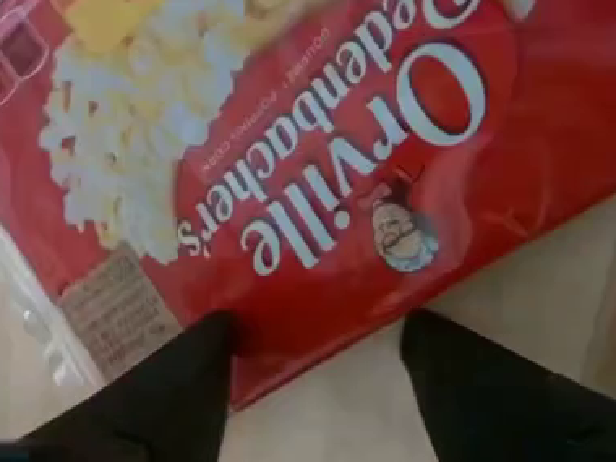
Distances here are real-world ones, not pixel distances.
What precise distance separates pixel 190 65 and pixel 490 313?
8.0 centimetres

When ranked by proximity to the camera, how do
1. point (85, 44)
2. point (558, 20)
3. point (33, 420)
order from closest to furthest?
point (558, 20) < point (85, 44) < point (33, 420)

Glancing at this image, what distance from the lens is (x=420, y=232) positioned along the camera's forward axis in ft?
0.307

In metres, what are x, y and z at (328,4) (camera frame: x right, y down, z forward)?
(0.003, -0.039, 0.092)

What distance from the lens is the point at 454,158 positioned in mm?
90

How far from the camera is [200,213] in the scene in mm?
107

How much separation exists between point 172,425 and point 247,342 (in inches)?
1.75

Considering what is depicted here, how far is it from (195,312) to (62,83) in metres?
0.058

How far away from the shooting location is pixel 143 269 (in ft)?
0.377

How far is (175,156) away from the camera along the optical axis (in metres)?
0.106

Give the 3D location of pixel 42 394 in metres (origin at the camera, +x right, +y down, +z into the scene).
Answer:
(-0.078, 0.048, 0.149)

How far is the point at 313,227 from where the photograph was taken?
10.0cm

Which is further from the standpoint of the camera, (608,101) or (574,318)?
(574,318)

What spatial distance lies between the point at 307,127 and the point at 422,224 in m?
0.027

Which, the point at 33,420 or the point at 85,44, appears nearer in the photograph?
the point at 85,44

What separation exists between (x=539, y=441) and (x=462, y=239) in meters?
0.038

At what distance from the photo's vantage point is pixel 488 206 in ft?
0.296

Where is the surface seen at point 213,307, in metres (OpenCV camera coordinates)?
(-0.020, 0.016, 0.110)

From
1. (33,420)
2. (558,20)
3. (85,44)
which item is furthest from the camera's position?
(33,420)

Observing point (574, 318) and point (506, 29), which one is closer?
point (506, 29)

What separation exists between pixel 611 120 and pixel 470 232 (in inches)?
1.06

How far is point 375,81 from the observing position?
0.092m

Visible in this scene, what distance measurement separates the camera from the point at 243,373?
110 millimetres
